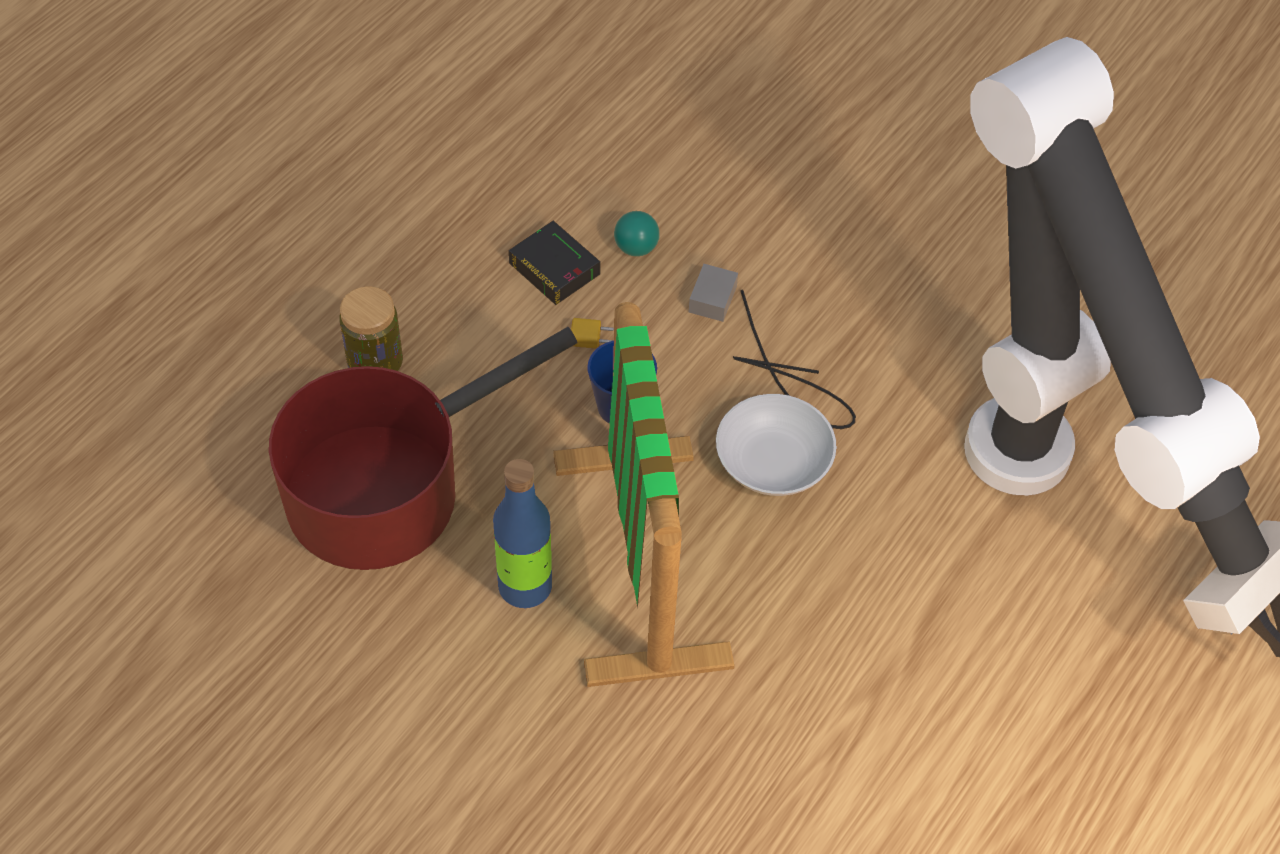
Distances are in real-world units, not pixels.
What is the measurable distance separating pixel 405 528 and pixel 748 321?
1.720ft

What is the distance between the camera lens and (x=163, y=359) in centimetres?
230.7

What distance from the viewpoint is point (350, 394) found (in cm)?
219.9

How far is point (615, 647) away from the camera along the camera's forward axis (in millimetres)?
2103

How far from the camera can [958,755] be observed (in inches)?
80.29

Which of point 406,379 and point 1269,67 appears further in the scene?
point 1269,67

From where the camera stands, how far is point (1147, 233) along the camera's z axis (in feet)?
8.049

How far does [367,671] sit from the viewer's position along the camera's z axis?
207.9cm

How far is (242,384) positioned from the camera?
7.511 feet

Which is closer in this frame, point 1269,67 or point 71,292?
point 71,292

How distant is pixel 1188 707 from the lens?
2077mm

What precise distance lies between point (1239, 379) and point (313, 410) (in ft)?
3.617

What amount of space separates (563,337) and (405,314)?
0.281m

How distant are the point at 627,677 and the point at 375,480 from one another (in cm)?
38.4

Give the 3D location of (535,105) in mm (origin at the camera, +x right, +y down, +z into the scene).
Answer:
(-138, -426, 2555)

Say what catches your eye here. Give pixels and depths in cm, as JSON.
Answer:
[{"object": "bowl", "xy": [776, 444], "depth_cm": 225.3}, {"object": "block", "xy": [713, 292], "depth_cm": 235.0}]

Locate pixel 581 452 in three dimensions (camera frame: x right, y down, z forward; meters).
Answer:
(-0.068, 0.029, 2.231)

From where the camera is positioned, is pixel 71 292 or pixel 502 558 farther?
pixel 71 292
